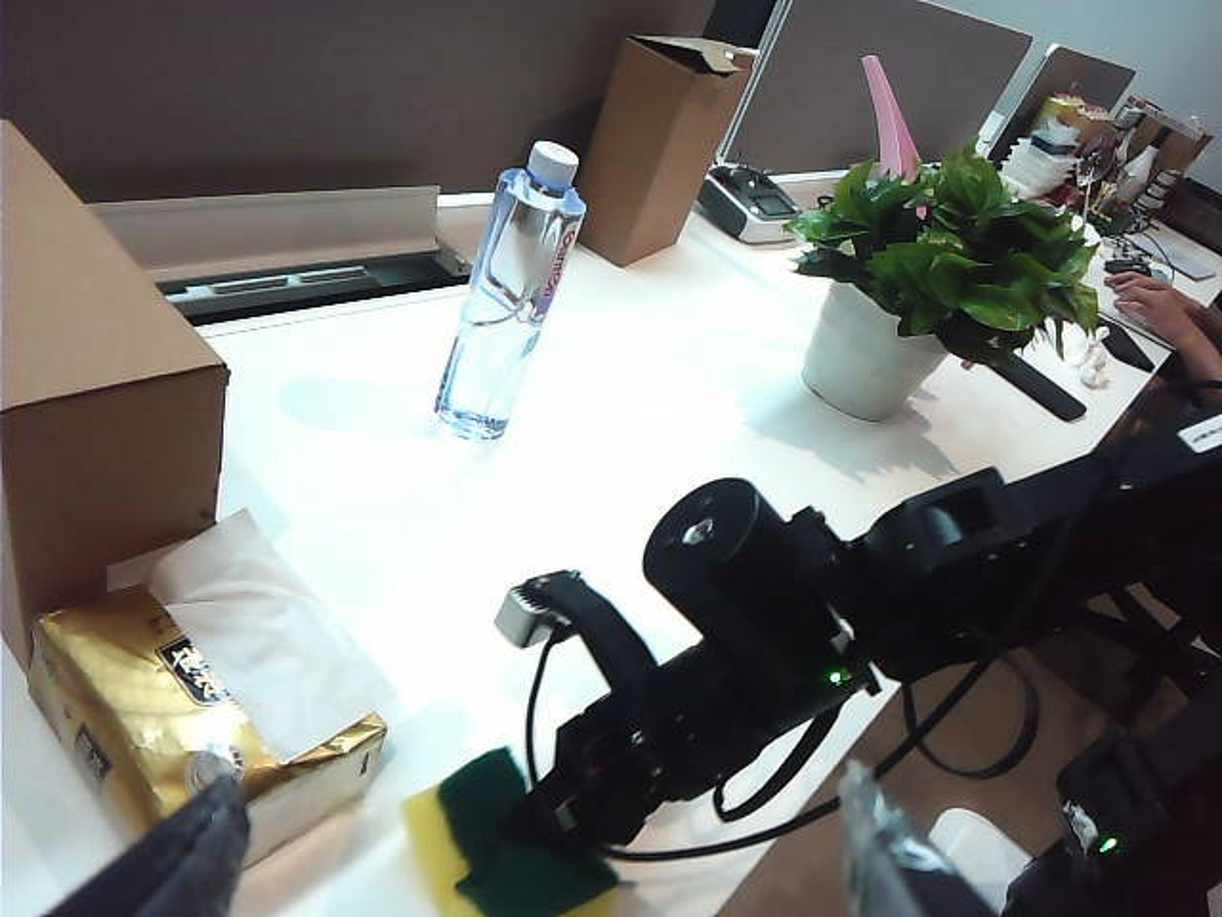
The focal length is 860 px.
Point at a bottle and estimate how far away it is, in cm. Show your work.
Pixel: (508, 291)
Opposite edges: (470, 436), (557, 145)
Size in the image = sqrt((557 - 470)**2 + (436 - 145)**2) = 304 px
Physical size ~ 23.4 cm
Distance from the camera = focal length * physical size / size in the image = 860 * 23.4 / 304 = 66.2 cm
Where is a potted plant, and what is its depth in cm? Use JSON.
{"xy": [919, 270], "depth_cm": 80.4}
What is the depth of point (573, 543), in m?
0.640
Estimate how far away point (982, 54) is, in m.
1.693
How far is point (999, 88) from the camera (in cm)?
184.9
